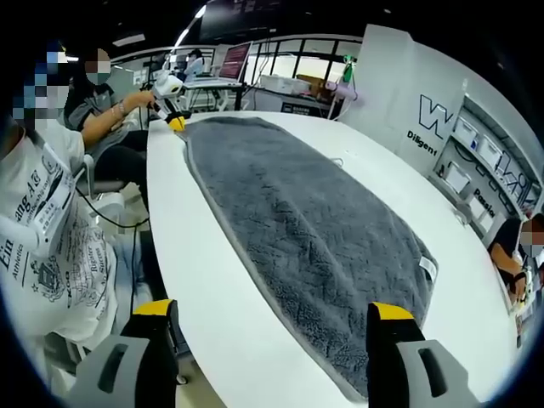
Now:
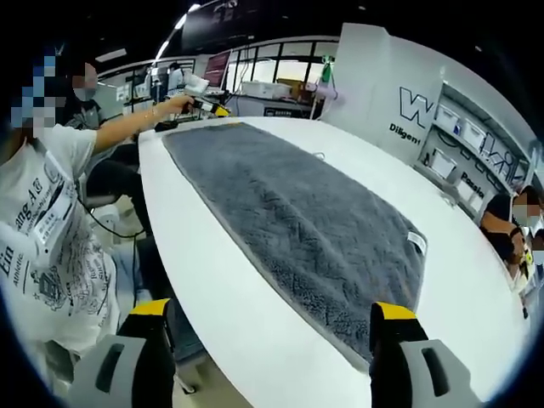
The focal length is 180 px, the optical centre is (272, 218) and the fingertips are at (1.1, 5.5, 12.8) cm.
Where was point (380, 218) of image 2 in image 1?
[394, 239]
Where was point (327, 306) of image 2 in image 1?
[330, 339]
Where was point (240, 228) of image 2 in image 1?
[247, 242]
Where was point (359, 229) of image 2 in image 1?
[372, 249]
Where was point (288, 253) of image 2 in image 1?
[296, 276]
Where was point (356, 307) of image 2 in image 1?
[358, 338]
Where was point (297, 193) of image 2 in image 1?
[312, 203]
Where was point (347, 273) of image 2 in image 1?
[355, 301]
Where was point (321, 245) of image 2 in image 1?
[332, 269]
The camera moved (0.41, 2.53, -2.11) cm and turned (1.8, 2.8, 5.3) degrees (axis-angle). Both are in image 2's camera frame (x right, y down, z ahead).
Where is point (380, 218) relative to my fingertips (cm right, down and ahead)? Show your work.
Match in image 1: (394, 239)
Lens distortion: too large to triangulate
Depth by eye ~ 29.7 cm
Right of the camera ~ 20.4 cm
Down from the camera ~ 0.0 cm
From the fingertips = (right, down, depth) - fingertips = (20.4, 0.0, 29.7) - (1.1, 5.5, 12.8) = (19.3, -5.5, 16.9) cm
Is that point where the fingertips would close? no
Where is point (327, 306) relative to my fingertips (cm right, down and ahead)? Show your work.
Match in image 1: (330, 339)
Lens distortion: too large to triangulate
Depth by eye ~ 16.0 cm
Right of the camera ~ 5.5 cm
Down from the camera ~ 8.8 cm
From the fingertips = (right, down, depth) - fingertips = (5.5, 8.8, 16.0) - (1.1, 5.5, 12.8) = (4.4, 3.3, 3.2) cm
Is that point where the fingertips would close? no
